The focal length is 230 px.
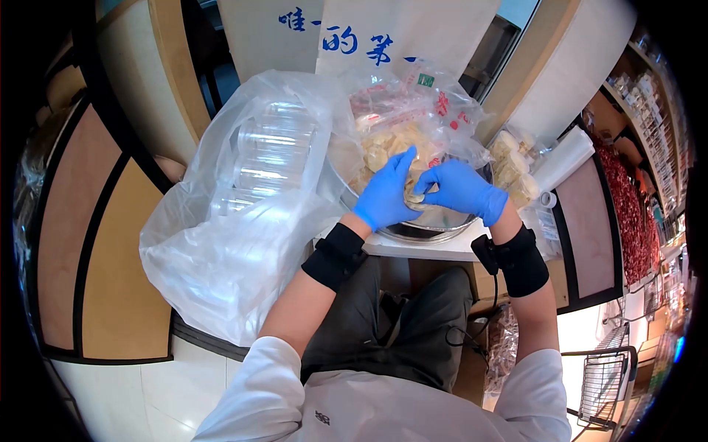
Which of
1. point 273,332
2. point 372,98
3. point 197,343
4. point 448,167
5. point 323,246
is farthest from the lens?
point 197,343

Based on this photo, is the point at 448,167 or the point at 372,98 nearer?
the point at 448,167

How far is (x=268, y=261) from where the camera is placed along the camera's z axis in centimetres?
29.1

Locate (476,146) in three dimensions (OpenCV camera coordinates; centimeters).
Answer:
(26.6, -16.3, 44.1)

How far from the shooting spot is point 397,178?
0.365m

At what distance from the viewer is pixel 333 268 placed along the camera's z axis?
337 mm

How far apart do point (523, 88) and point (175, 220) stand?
3.040 ft

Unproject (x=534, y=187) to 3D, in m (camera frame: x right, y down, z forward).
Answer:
(0.444, -0.080, 0.440)

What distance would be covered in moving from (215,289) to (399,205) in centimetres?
30.3

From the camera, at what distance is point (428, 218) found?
1.737ft

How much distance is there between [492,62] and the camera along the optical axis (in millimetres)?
560

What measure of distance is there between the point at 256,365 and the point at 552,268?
2.633 feet

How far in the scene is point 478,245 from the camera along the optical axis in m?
0.341

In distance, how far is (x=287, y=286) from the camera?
32.8 centimetres

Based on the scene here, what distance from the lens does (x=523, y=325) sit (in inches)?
10.36

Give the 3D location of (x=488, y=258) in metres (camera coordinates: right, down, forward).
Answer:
(0.218, 0.066, 0.331)

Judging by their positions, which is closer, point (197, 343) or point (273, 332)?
point (273, 332)

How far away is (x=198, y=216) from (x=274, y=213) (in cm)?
20.7

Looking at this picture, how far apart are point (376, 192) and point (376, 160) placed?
0.664 ft

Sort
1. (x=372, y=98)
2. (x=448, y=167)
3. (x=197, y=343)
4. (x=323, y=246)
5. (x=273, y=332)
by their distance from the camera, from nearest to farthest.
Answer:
1. (x=273, y=332)
2. (x=448, y=167)
3. (x=323, y=246)
4. (x=372, y=98)
5. (x=197, y=343)

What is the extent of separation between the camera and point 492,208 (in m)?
0.272

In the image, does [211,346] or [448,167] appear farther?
[211,346]

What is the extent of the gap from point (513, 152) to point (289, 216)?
1.883 feet
